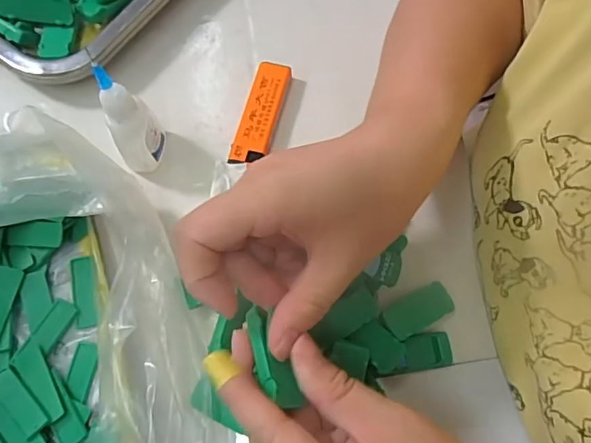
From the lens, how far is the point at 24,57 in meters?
0.333

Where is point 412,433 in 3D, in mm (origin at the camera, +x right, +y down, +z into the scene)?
(47, 84, 199)

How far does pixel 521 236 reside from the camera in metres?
0.263

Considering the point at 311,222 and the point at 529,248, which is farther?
the point at 529,248

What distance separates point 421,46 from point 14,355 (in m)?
0.281

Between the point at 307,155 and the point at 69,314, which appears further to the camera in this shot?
the point at 69,314

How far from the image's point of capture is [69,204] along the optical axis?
10.91 inches

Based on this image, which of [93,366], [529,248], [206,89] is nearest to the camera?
[529,248]

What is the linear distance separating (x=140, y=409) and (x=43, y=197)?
0.400 feet

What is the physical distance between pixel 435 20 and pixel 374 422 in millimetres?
216

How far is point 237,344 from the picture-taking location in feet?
0.758

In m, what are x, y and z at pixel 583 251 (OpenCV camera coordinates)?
(0.138, 0.014, 0.236)

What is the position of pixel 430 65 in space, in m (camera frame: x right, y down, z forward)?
(0.071, -0.082, 0.262)

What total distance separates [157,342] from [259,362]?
0.243ft

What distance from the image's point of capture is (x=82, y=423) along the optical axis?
0.892 feet

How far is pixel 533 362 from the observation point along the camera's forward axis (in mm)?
256

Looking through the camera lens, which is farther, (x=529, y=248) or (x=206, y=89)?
(x=206, y=89)

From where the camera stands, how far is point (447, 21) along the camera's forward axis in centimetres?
27.8

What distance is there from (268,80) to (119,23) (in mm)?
106

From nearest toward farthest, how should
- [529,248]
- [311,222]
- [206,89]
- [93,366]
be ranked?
[311,222], [529,248], [93,366], [206,89]

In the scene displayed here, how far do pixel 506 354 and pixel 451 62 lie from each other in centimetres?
16.0

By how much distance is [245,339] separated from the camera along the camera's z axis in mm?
233

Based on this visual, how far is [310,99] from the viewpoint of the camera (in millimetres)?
354
